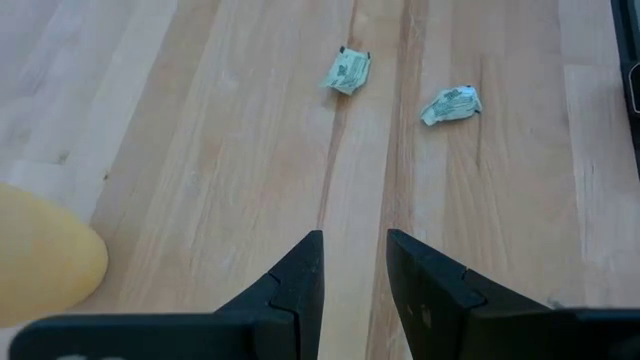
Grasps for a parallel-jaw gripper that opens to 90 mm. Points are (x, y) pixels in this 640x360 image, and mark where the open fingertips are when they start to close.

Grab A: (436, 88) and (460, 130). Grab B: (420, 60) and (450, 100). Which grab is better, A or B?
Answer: A

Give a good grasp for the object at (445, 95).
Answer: [[436, 85], [462, 133]]

